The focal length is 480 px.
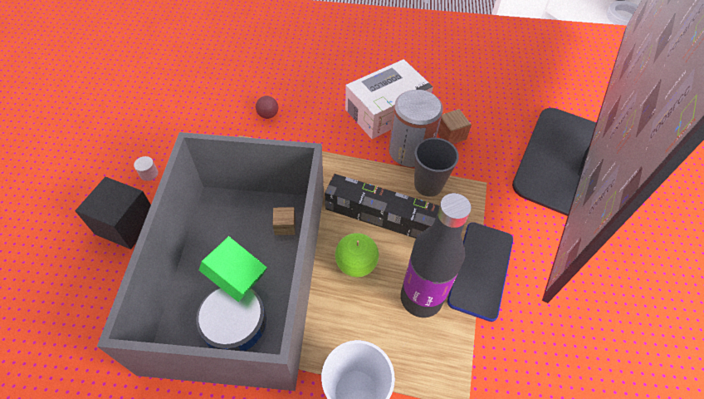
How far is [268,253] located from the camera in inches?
27.35

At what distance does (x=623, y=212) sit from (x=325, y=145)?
500mm

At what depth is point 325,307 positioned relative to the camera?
0.654 m

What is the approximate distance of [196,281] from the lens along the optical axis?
66.8cm

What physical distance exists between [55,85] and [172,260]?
480mm

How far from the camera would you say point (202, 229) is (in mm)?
714

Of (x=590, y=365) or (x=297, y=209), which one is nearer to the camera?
(x=590, y=365)

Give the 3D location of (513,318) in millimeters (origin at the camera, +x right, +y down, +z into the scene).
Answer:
(221, 163, 655)

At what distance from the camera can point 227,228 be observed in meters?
0.717

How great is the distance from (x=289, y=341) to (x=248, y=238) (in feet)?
0.778

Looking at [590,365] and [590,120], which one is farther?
[590,120]

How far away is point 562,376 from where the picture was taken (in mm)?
613

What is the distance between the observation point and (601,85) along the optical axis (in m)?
0.923

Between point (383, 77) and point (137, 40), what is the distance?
516mm

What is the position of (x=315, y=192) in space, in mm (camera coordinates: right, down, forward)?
(-48, -9, 626)

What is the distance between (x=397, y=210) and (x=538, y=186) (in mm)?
251

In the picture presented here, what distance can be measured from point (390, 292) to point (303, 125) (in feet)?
1.123

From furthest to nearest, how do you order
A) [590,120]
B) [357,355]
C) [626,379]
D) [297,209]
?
[590,120], [297,209], [626,379], [357,355]

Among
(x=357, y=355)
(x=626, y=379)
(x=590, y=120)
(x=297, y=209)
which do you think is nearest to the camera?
(x=357, y=355)

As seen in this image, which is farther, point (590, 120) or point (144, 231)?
point (590, 120)

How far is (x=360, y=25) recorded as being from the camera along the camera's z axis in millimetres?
1008

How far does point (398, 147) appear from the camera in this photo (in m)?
0.768

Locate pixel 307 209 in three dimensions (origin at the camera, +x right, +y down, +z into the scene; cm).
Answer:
(-5.6, 1.3, 60.0)
